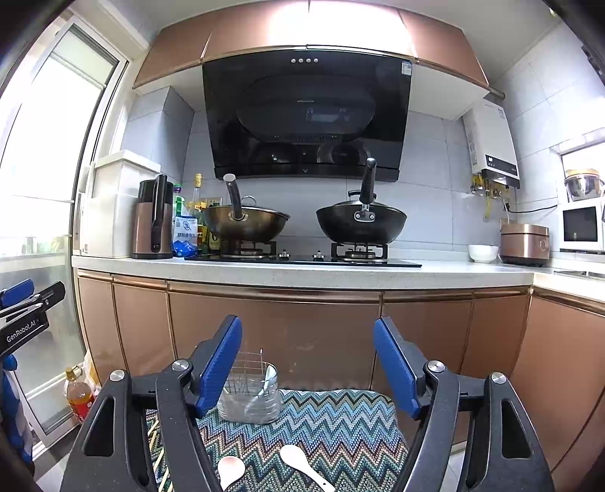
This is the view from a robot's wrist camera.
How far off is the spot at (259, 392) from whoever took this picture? roughly 414 mm
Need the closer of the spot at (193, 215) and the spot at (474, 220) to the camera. the spot at (193, 215)
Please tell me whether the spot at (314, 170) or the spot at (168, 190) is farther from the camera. the spot at (314, 170)
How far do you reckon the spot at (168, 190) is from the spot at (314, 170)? roughly 655 mm
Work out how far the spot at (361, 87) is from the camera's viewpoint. roughly 718 mm
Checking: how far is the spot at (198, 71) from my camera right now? roughly 710 mm
